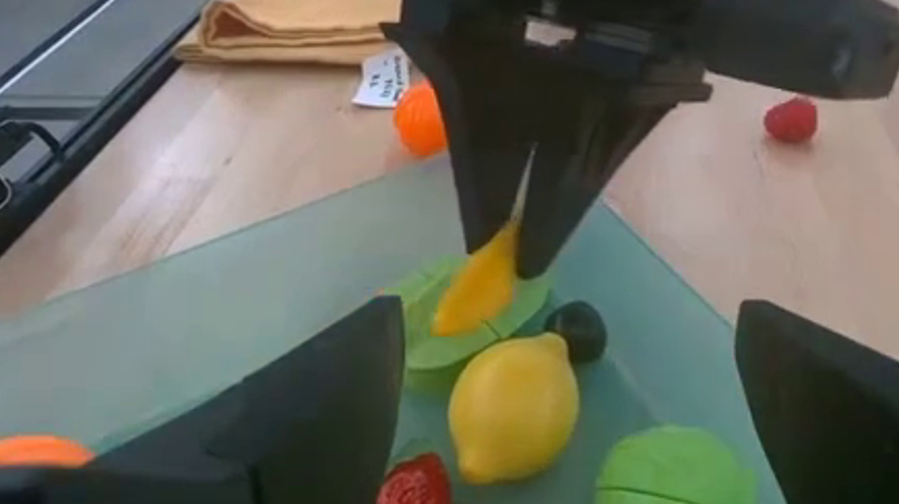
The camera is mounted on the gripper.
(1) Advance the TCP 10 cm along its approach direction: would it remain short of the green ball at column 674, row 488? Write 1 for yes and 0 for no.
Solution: 0
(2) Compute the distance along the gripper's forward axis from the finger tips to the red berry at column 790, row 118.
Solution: The red berry at column 790, row 118 is 26.3 cm ahead.
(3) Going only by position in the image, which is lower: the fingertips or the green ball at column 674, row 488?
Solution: In the image, the green ball at column 674, row 488 appears lower than the fingertips.
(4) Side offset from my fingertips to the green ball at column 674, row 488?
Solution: 3.4 cm right.
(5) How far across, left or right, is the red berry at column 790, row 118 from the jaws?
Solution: 13.9 cm right.
